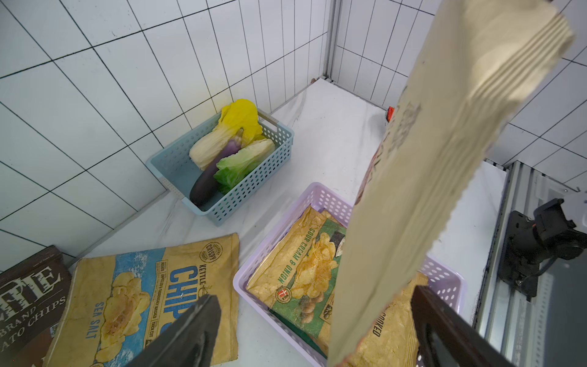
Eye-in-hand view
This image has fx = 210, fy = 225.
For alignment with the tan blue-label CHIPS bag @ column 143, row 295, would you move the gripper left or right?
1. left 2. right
1
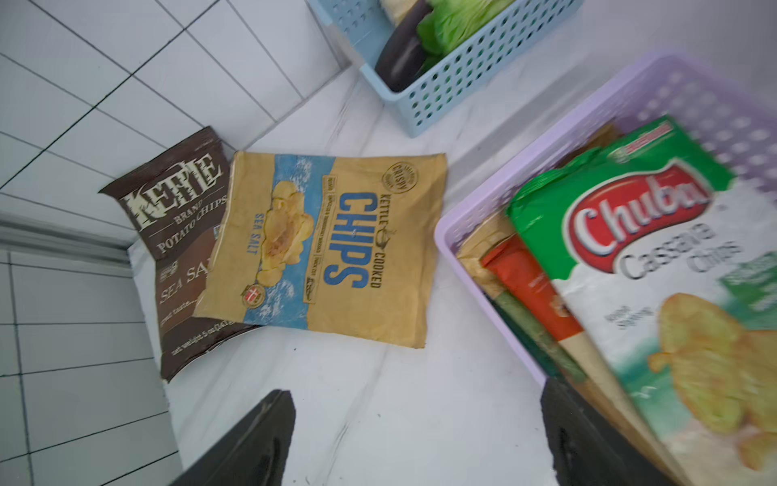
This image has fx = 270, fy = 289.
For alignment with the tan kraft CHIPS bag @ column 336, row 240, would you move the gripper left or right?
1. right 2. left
2
